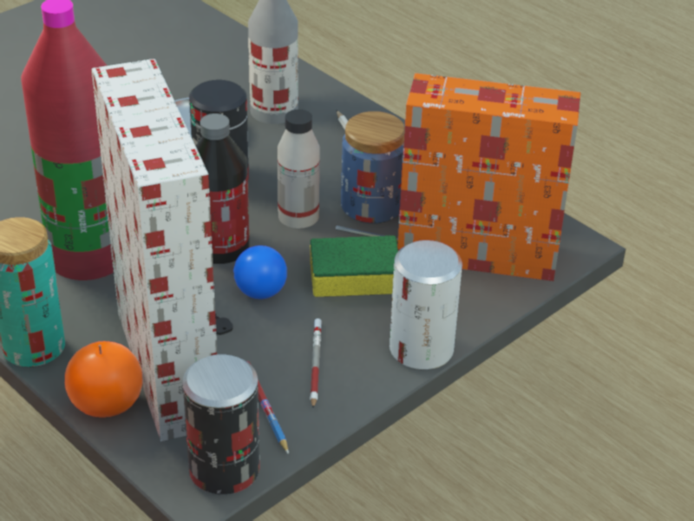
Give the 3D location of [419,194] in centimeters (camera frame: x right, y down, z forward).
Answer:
(7.8, -7.1, 147.2)

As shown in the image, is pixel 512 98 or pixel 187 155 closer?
pixel 187 155

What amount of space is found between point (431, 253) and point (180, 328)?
269mm

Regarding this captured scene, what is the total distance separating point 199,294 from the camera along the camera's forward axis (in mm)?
1218

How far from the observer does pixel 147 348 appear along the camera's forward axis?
4.185 feet

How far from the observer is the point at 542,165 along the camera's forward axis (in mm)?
1421

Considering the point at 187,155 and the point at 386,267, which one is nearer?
the point at 187,155

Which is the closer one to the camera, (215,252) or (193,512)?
(193,512)

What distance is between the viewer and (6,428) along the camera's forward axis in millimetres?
2365

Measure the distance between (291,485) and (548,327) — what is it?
1375 millimetres

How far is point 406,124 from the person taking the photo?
1.420 meters

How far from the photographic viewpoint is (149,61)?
1.275 metres

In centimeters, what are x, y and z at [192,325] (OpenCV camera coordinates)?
(-13.9, 5.8, 123.6)

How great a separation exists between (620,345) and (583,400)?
17.3cm

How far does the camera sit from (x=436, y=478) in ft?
7.542

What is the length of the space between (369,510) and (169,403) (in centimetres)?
101.5

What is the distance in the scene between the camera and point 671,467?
2.331 m

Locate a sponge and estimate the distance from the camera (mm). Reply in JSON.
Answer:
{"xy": [353, 266], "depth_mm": 1473}
